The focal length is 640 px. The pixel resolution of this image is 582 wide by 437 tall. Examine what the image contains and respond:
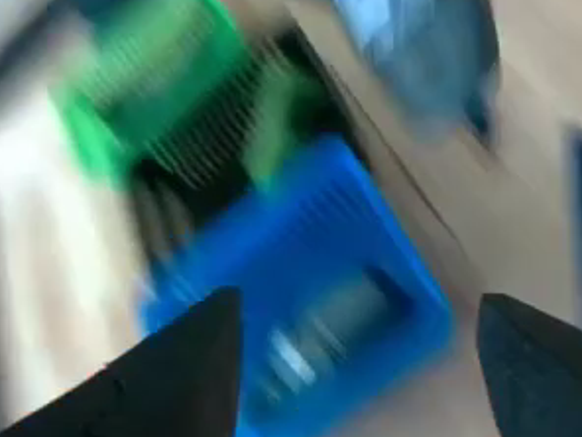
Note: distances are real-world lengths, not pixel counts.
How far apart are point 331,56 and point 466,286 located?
194 mm

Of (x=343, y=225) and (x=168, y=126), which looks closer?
(x=343, y=225)

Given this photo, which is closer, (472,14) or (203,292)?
(472,14)

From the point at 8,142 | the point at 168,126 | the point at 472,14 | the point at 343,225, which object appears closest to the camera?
the point at 472,14

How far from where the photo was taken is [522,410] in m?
0.089

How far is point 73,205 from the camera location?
544 mm

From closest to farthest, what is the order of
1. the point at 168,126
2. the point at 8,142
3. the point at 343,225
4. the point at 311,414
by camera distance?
the point at 311,414, the point at 343,225, the point at 168,126, the point at 8,142

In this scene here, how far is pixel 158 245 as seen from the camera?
0.408 m

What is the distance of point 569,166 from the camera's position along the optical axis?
31.7cm

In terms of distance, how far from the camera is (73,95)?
20.06 inches

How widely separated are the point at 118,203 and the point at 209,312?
0.433 meters

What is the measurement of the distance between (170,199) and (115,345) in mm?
111

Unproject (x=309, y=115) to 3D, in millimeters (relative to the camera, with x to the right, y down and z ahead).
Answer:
(12, -65, 398)

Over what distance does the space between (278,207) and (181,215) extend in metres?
0.119

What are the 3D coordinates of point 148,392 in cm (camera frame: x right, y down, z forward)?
(-1.5, 1.9, 6.9)

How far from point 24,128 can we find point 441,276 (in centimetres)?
47.2

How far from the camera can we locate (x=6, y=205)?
0.603 meters

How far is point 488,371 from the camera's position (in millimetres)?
102

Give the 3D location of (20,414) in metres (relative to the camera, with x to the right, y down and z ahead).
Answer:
(-0.204, 0.148, 0.487)

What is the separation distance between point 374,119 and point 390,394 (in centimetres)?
16.7

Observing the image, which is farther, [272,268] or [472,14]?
[272,268]

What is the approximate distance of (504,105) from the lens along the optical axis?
0.350 metres

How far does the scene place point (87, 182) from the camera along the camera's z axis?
54.4 cm
